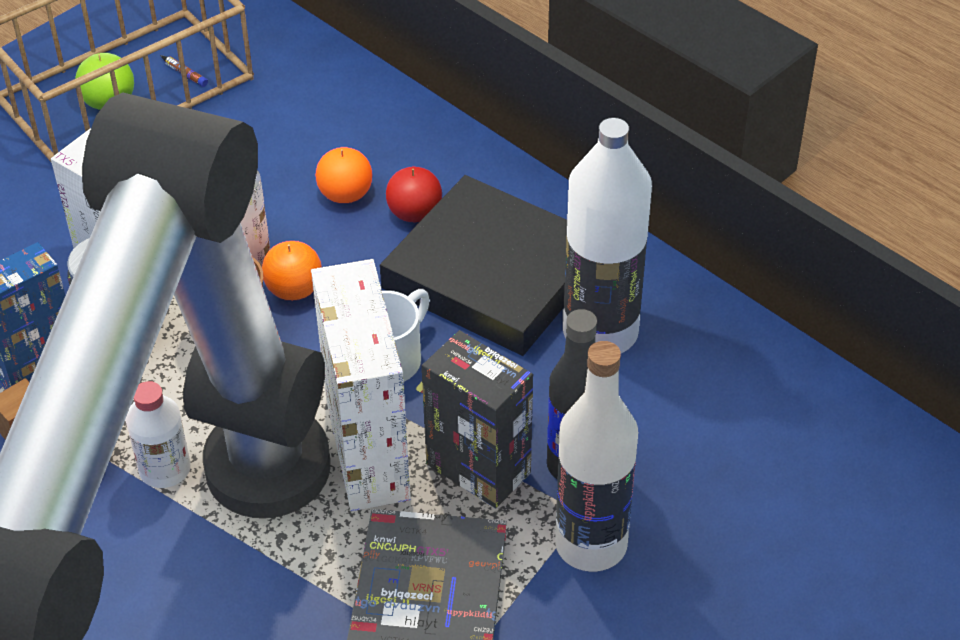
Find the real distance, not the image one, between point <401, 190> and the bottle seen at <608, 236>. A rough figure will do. 0.3 meters
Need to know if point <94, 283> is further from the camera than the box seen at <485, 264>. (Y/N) N
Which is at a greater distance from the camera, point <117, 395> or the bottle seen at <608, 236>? the bottle seen at <608, 236>
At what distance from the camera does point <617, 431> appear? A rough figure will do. 1.7 meters
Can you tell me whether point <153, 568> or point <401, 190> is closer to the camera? point <153, 568>
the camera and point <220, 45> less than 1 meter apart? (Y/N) N
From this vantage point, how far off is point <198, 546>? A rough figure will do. 1.8 meters
